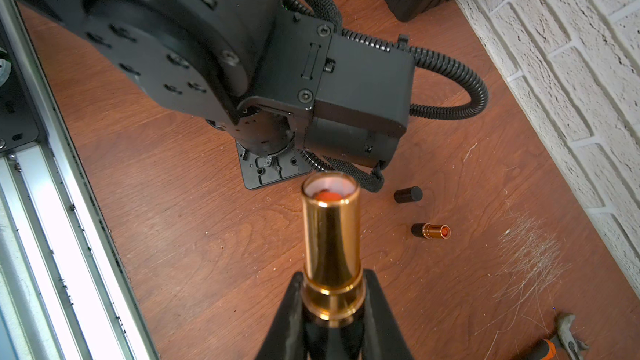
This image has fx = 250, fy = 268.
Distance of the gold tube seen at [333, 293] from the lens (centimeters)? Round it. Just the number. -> 7
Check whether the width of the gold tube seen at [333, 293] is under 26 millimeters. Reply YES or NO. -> YES
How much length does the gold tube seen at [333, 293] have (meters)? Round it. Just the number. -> 0.04
